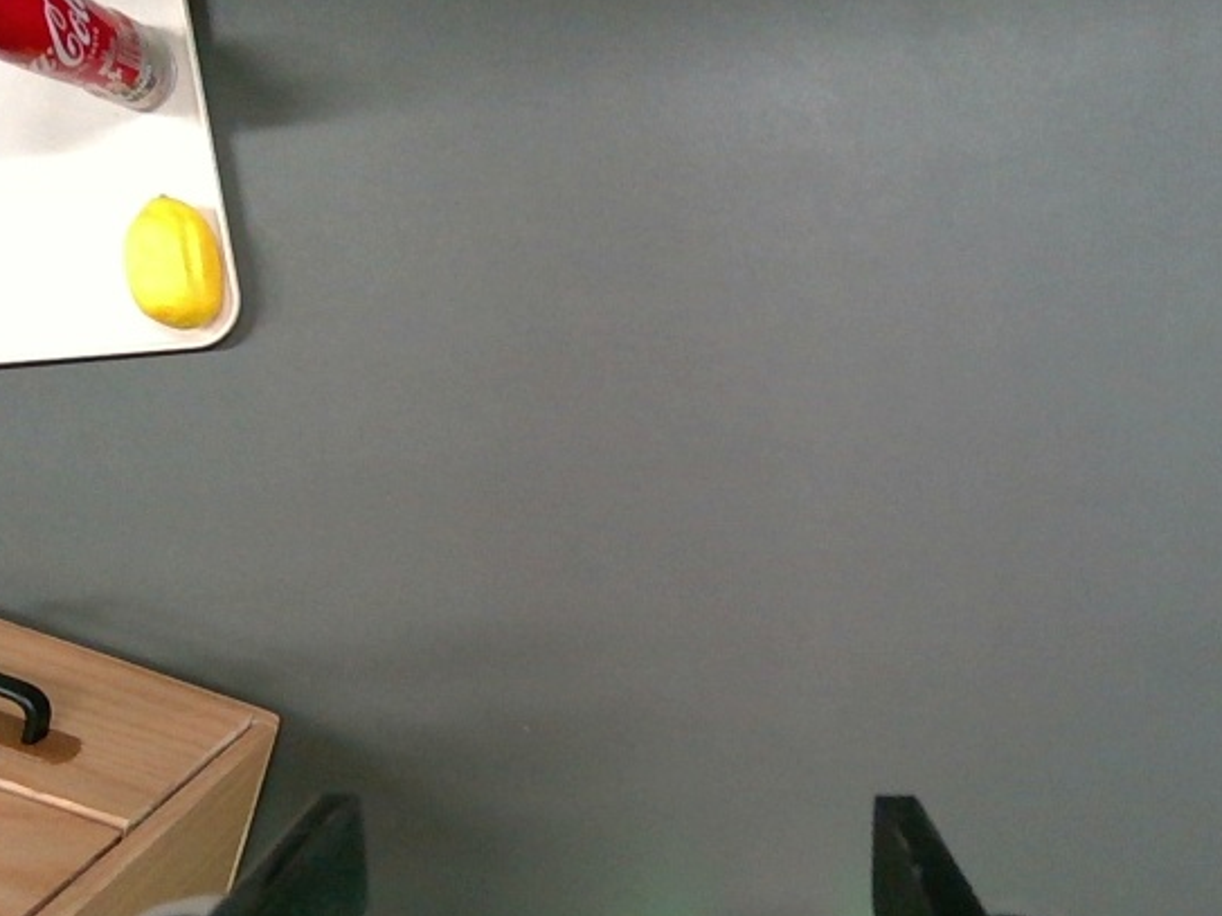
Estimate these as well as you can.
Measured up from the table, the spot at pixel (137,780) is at 5 inches.
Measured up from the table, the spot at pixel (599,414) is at 0 inches.
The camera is 24 inches above the table.
